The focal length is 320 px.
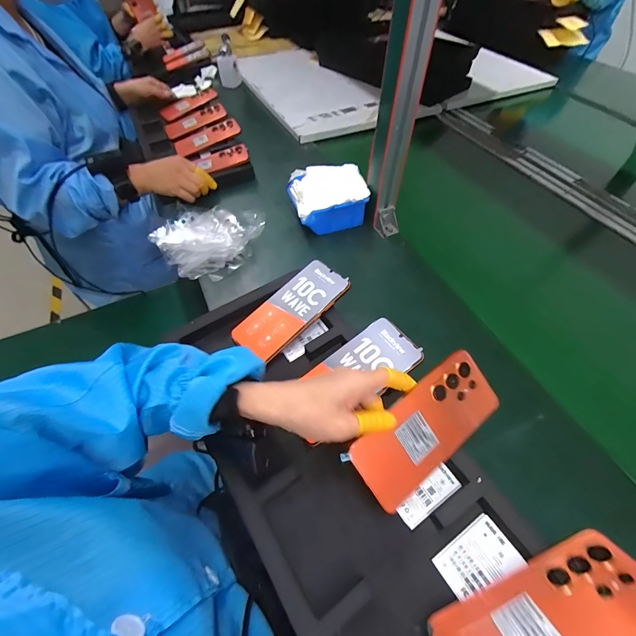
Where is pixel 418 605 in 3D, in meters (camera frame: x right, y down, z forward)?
(0.089, 0.253, 0.279)

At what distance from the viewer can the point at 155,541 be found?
242 millimetres

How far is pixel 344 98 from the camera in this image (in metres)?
1.013

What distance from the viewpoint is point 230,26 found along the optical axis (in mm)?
1244

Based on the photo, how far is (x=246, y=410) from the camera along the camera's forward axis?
276mm

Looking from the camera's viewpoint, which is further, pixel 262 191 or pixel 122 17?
pixel 122 17

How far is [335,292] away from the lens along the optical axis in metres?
0.437

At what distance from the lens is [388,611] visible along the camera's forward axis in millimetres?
273

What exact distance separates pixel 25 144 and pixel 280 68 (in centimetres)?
80.7

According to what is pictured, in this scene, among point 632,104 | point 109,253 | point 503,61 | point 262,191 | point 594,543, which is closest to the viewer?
point 594,543

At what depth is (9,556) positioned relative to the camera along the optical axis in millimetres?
179

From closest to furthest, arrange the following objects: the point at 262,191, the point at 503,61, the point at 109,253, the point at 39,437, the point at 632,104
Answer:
the point at 39,437
the point at 262,191
the point at 109,253
the point at 503,61
the point at 632,104

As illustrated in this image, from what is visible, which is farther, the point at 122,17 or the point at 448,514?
the point at 122,17

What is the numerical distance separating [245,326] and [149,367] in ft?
0.475

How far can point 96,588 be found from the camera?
0.197m

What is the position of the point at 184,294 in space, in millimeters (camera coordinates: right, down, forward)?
(-367, -66, 869)

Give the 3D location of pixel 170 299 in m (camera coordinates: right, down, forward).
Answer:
(-0.402, -0.051, 0.860)

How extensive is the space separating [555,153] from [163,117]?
5.430 feet

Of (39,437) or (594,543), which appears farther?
(594,543)

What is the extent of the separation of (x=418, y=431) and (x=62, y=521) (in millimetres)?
289

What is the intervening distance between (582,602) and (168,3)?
2.042m

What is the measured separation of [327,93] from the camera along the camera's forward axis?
3.306 feet

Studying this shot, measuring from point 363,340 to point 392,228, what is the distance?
0.311 meters
